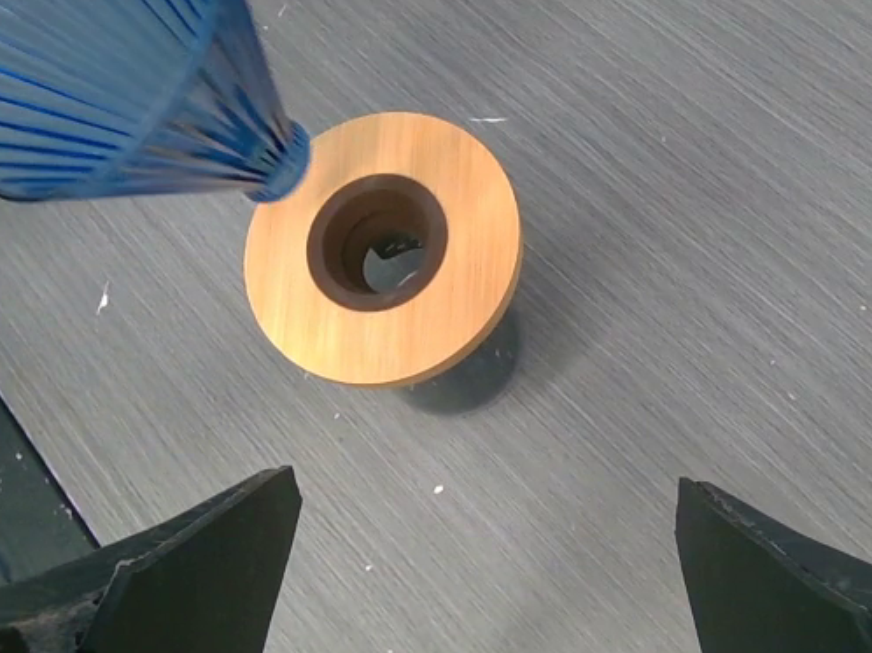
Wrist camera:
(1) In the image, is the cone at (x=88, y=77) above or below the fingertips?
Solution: Above
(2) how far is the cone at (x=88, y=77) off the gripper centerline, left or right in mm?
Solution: Left 102 millimetres
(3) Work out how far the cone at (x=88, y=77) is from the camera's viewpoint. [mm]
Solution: 173 millimetres
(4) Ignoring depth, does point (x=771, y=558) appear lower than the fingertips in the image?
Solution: Yes
